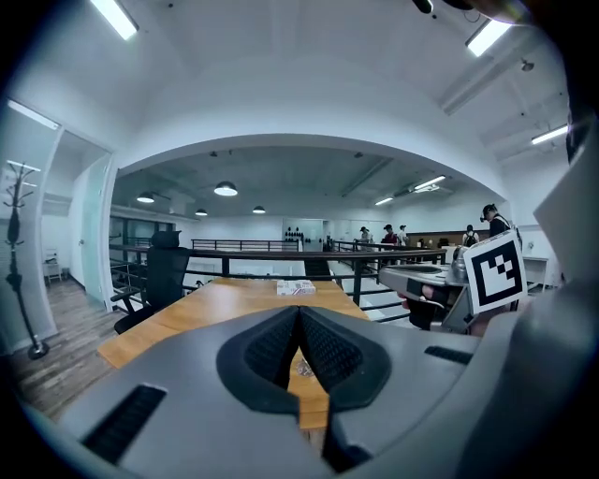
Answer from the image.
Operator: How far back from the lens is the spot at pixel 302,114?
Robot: That's 1.36 metres.
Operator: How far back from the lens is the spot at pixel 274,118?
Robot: That's 1.34 metres.
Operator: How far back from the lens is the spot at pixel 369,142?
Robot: That's 1.41 metres.
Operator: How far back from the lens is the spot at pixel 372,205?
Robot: That's 6.48 metres.
